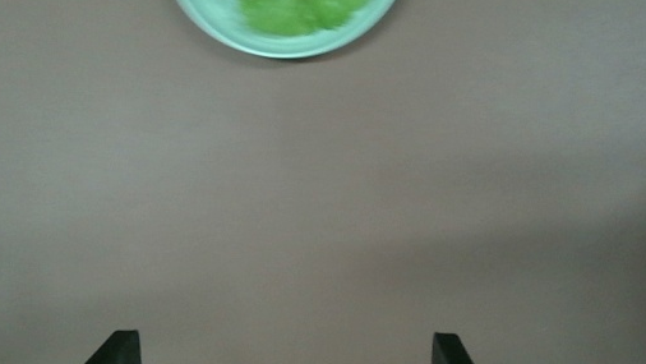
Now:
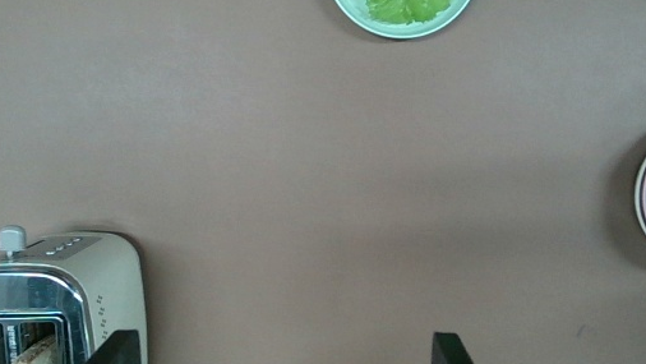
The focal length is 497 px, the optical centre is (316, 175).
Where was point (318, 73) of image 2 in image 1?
[184, 123]
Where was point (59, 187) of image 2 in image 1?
out of view
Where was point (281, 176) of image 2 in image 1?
[146, 283]
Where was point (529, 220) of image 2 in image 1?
[539, 321]
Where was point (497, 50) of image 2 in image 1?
[457, 60]
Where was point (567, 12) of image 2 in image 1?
out of view
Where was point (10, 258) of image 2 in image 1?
out of view
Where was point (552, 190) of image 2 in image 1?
[571, 272]
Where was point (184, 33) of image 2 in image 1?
out of view
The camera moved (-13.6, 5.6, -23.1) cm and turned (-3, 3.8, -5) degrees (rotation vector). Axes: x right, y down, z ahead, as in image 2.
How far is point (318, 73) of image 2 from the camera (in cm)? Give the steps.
Match in image 1: (184, 123)
Lens distortion: small
Without the rotation = (184, 123) rotated by (3, -3.8, 5) degrees = (153, 82)
Disparity in x = 153 − 318 = -165 px
Pixels from centre = 153 − 316 = -163 px
Depth = (focal length × move right − pixels from centre × move ahead) / disparity = (497 × (-13.6) − (-163) × (-23.1)) / (-165) = (-6759.2 − 3765.3) / (-165) = -10524.5 / (-165) = 63.8 cm
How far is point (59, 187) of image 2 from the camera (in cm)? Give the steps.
Match in image 1: out of view, so can't triangulate
Depth by eye ≈ 64.7 cm
